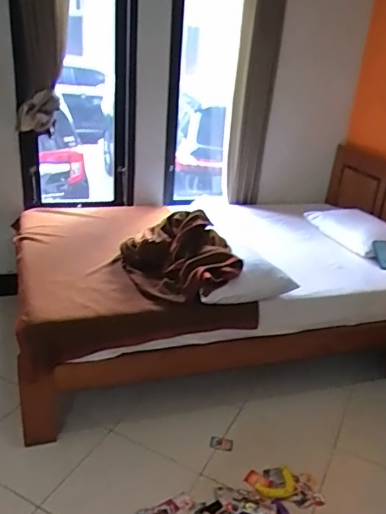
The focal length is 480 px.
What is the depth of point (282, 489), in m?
1.688
